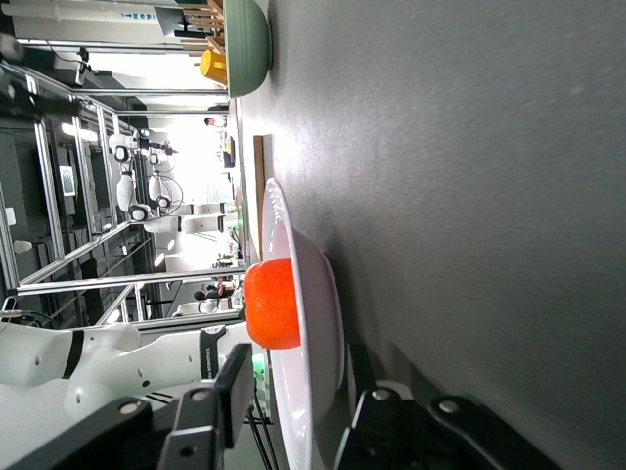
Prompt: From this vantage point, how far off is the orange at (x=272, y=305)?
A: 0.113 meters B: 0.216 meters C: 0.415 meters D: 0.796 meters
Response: B

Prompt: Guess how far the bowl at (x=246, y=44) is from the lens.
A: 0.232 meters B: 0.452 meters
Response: B

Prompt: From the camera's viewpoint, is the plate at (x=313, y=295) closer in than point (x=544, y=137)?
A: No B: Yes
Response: A

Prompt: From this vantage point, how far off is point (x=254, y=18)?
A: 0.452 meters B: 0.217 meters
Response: A

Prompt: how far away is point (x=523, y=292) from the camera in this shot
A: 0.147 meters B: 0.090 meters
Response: B

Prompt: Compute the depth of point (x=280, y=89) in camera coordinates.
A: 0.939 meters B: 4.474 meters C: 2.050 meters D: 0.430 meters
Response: D

